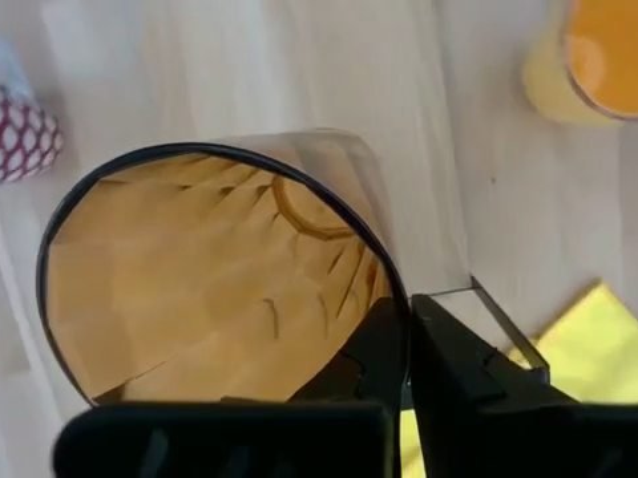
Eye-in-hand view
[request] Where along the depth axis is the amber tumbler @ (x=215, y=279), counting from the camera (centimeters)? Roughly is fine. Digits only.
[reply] 15
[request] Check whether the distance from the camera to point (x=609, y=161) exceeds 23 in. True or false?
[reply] False
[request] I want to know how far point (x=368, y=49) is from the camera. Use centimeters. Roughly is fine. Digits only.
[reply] 32
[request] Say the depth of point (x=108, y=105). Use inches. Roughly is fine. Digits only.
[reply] 14
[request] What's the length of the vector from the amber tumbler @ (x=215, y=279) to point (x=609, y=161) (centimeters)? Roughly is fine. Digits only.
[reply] 32
